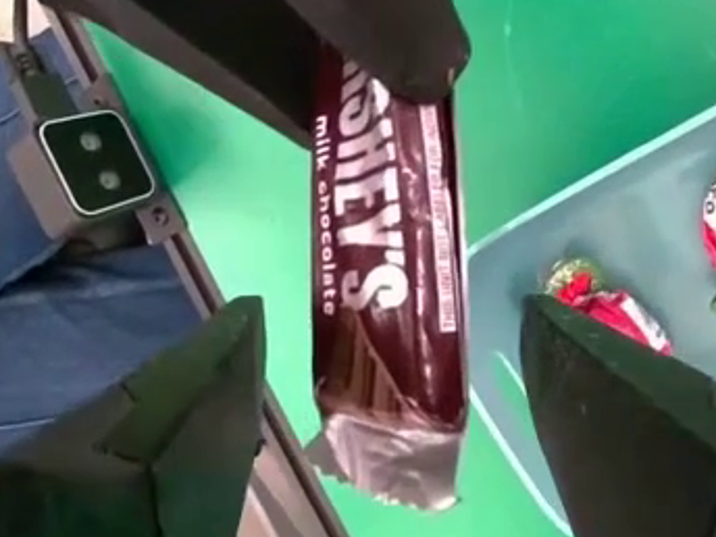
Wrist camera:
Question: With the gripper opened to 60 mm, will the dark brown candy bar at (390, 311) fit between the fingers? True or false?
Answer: true

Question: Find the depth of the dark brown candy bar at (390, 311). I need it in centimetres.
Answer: 9.4 cm

